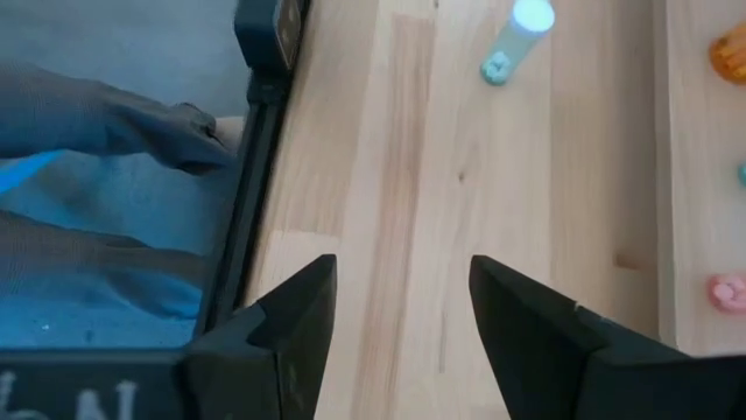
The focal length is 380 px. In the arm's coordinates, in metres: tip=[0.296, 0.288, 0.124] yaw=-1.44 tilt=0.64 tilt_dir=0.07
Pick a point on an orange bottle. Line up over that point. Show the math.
Orange bottle: pixel (729, 46)
Where the gripper would land: (376, 300)
Error right in the picture ~ 0.226 m
Error up in the picture ~ 0.158 m
Picture right, in the arm's axes = (cos(yaw), sin(yaw)) = (cos(-1.44), sin(-1.44)) = (0.130, -0.991)
Picture up, in the arm's axes = (-sin(yaw), cos(yaw)) = (0.991, 0.130)
Move = error right * picture right + error up * picture up = 0.226 * (0.130, -0.991) + 0.158 * (0.991, 0.130) = (0.186, -0.203) m
New position = tip + move = (0.296, 0.288) + (0.186, -0.203) = (0.482, 0.085) m
Length of the move = sqrt(0.186**2 + (-0.203)**2) = 0.275 m
Lined up before moving (within 0.02 m)? 0.275 >= 0.02, so no
